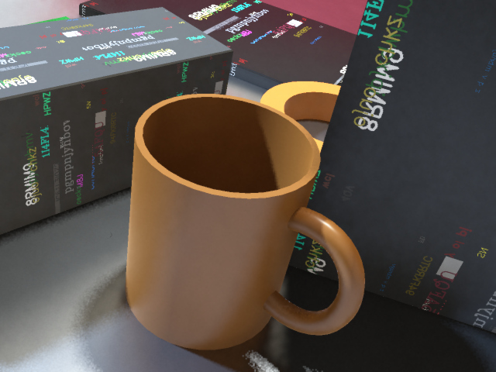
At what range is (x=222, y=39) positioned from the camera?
0.498 m

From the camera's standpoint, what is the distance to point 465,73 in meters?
0.212

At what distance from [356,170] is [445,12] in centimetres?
7.8

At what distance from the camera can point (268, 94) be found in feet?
1.297

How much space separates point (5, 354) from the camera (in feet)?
0.728

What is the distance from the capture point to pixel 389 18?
8.20 inches

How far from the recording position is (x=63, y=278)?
10.17 inches

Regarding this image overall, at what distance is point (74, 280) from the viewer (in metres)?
0.259

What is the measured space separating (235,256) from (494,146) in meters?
0.117

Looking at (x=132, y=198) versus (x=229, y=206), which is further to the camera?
(x=132, y=198)

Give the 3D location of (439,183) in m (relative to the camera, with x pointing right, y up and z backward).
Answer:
(0.085, 0.001, -0.241)

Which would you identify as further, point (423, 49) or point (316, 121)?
point (316, 121)

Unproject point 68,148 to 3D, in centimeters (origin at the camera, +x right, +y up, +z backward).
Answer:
(-9.0, 1.9, -27.2)

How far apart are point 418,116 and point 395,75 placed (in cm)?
2.1

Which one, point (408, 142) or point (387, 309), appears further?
point (387, 309)

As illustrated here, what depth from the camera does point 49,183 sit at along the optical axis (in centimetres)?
27.6

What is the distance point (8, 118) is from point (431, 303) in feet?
0.735

